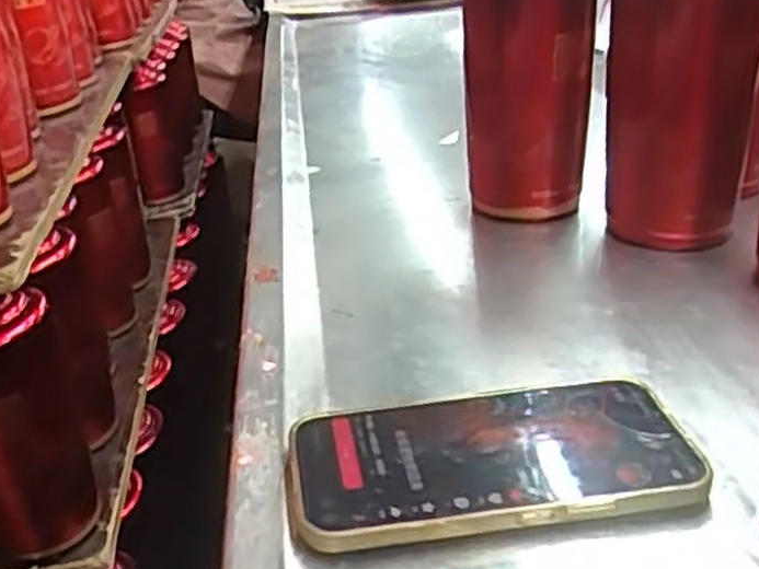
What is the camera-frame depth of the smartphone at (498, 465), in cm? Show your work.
Edges: (286, 500), (700, 448)
Actual size across the view ~ 17.0 cm
Size in the image = sqrt((700 - 286)**2 + (500 - 448)**2) = 417 px
Focal length ~ 870 px
Distance from the camera = focal length * actual size / size in the image = 870 * 17.0 / 417 = 35.5 cm
